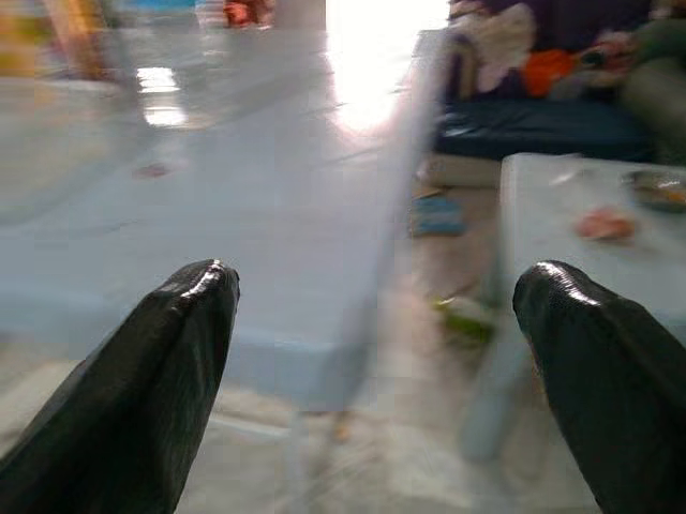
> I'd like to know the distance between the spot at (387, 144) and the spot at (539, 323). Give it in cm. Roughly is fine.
26
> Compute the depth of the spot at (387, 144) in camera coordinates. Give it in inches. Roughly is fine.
13
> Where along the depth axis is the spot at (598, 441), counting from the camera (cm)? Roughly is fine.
7
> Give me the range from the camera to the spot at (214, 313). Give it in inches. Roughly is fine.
3
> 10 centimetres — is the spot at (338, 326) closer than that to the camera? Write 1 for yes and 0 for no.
0
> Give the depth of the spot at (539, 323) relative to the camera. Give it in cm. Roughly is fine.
9
